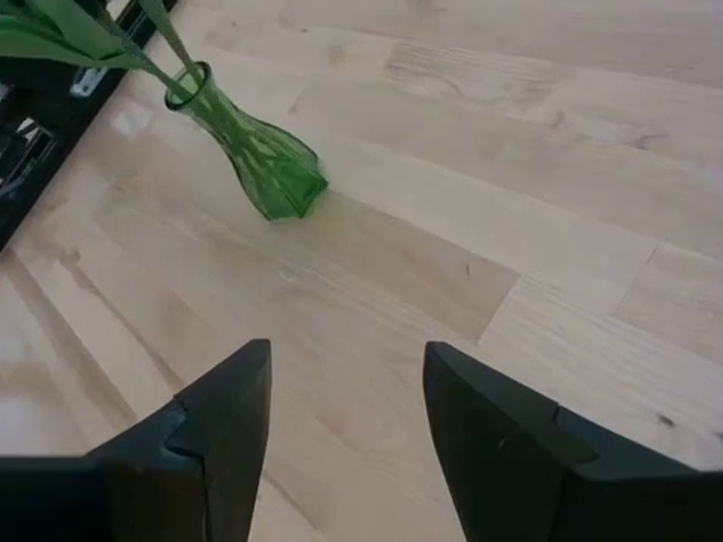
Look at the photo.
Horizontal move in the image needed to bring the green vase at column 274, row 160 to the leaf at column 86, row 36: left.
The answer for where the green vase at column 274, row 160 is vertically in the image relative to the leaf at column 86, row 36 is down.
